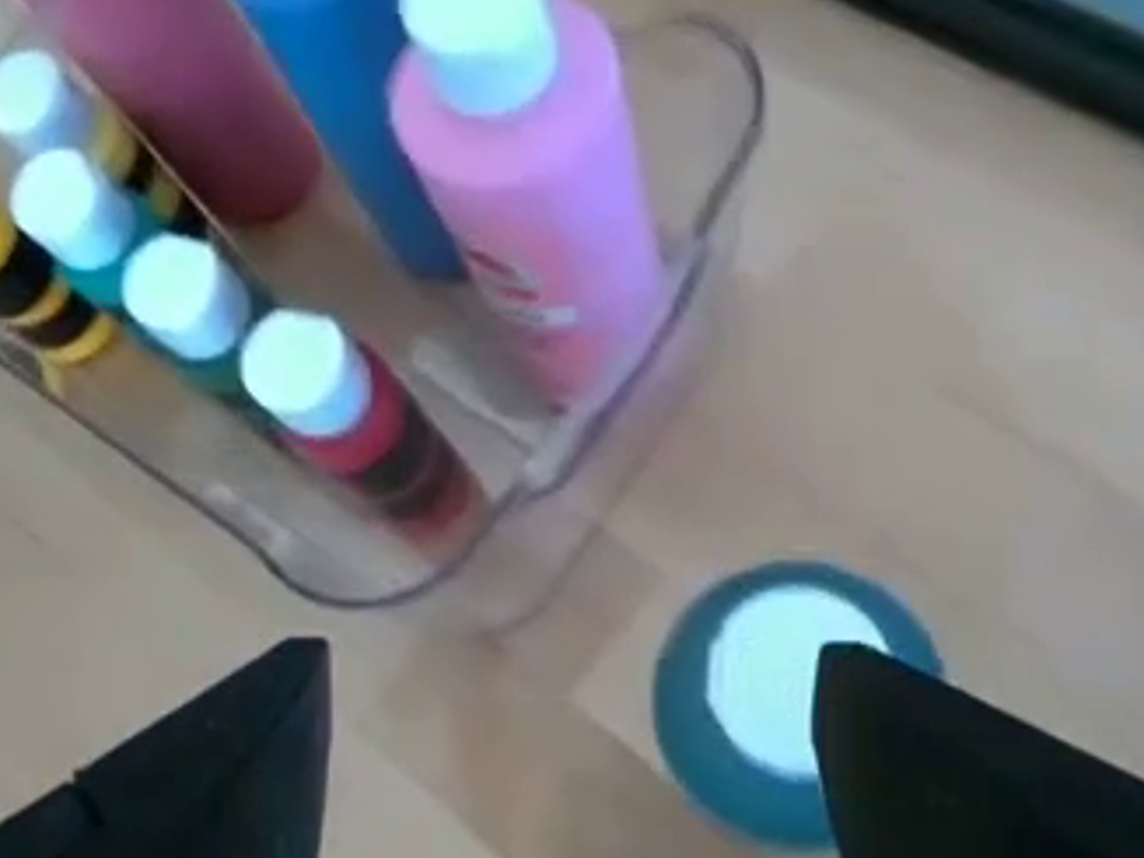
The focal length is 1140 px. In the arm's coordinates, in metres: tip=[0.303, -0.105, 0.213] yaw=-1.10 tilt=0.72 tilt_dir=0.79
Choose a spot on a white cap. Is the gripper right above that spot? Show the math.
White cap: pixel (470, 1)
Going straight down, the gripper lands at: (682, 771)
Offset right in the image ≈ -0.029 m
Offset up in the image ≈ 0.139 m
Image right, in the arm's axes = (cos(yaw), sin(yaw)) = (cos(-1.10), sin(-1.10)) = (0.454, -0.891)
Image up, in the arm's axes = (-sin(yaw), cos(yaw)) = (0.891, 0.454)
Move = offset right · image right + offset up · image up = -0.029 · (0.454, -0.891) + 0.139 · (0.891, 0.454) = (0.111, 0.089) m
New position = tip + move = (0.303, -0.105) + (0.111, 0.089) = (0.414, -0.016) m
Distance to move = √(0.111² + 0.089²) = 0.142 m
Lined up (within 0.02 m)? 0.142 ≥ 0.02, so no
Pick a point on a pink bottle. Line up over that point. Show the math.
Pink bottle: pixel (509, 106)
Going straight down, the gripper lands at: (682, 771)
Offset right in the image ≈ -0.026 m
Offset up in the image ≈ 0.129 m
Image right, in the arm's axes = (cos(yaw), sin(yaw)) = (cos(-1.10), sin(-1.10)) = (0.454, -0.891)
Image up, in the arm's axes = (-sin(yaw), cos(yaw)) = (0.891, 0.454)
Move = offset right · image right + offset up · image up = -0.026 · (0.454, -0.891) + 0.129 · (0.891, 0.454) = (0.103, 0.082) m
New position = tip + move = (0.303, -0.105) + (0.103, 0.082) = (0.406, -0.023) m
Distance to move = √(0.103² + 0.082²) = 0.132 m
Lined up to begin with (within 0.02 m)? 0.132 ≥ 0.02, so no
